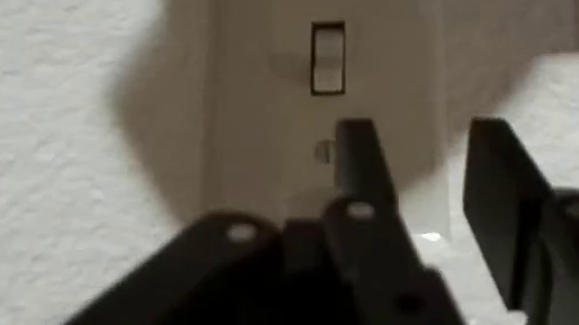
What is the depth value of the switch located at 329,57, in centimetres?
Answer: About 24.9 cm from the camera.
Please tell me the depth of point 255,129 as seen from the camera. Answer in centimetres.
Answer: Around 24.7 cm.
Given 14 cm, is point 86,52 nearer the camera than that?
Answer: No
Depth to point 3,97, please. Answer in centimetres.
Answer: It's about 26.2 cm away.
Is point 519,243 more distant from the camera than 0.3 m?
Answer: No
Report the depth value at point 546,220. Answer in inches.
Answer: About 5.1 in from the camera.
